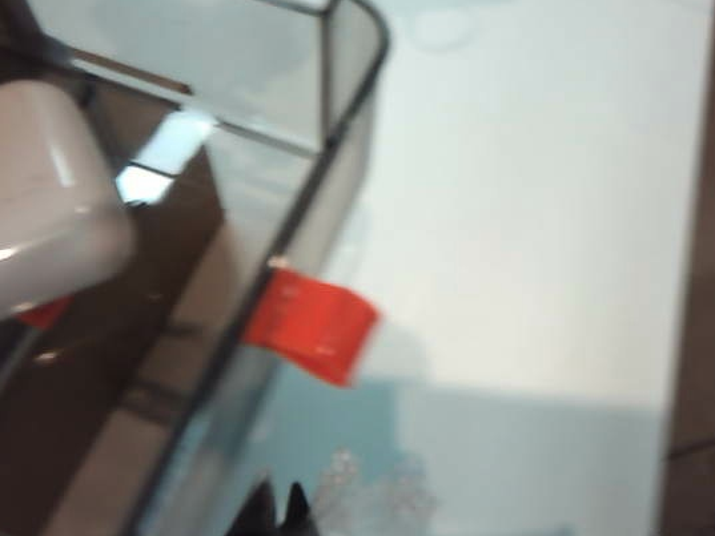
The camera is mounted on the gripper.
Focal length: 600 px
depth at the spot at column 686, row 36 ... 17 inches
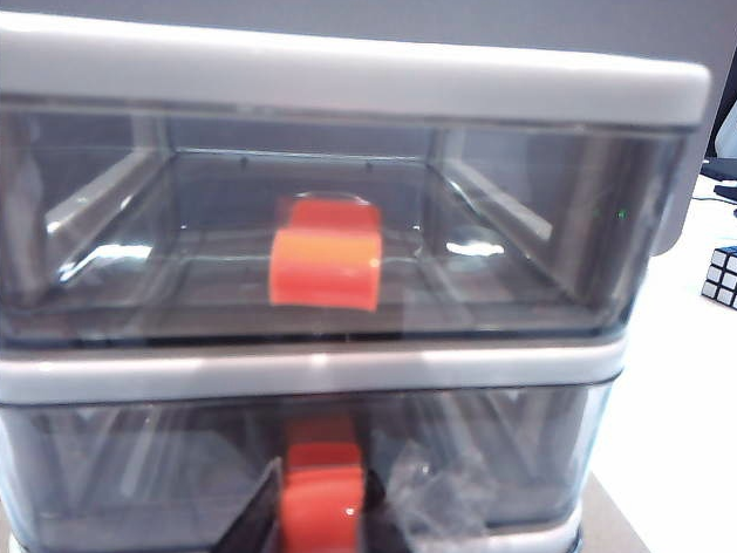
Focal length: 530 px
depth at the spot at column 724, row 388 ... 19 inches
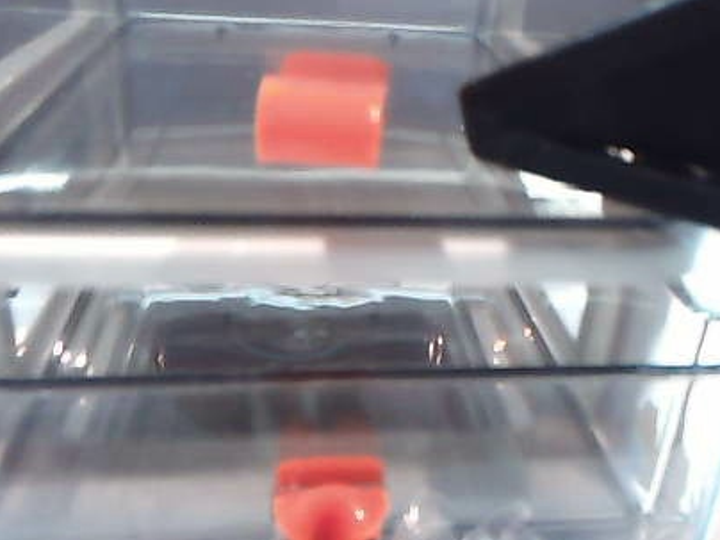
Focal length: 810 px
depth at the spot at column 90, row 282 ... 5 inches
